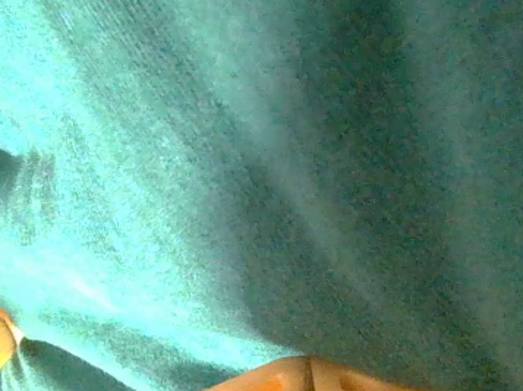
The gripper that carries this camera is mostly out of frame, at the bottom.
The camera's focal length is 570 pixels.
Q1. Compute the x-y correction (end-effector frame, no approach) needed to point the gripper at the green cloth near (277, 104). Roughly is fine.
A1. 1 centimeter left; 5 centimeters up

